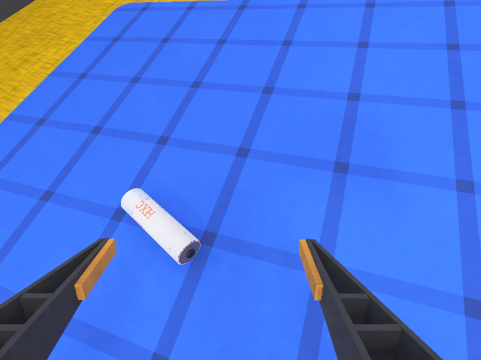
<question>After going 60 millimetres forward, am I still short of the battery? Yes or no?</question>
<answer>no</answer>
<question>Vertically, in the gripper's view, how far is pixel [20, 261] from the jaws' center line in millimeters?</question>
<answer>down by 42 millimetres</answer>
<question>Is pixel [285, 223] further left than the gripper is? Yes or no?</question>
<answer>no</answer>
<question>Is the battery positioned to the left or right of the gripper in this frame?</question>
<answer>left</answer>
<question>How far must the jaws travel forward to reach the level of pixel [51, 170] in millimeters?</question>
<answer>100 millimetres</answer>
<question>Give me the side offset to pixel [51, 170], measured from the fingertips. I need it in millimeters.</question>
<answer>left by 117 millimetres</answer>
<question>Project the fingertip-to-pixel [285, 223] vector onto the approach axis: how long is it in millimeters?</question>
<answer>41 millimetres</answer>
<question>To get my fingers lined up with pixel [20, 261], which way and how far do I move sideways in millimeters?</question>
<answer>left by 110 millimetres</answer>
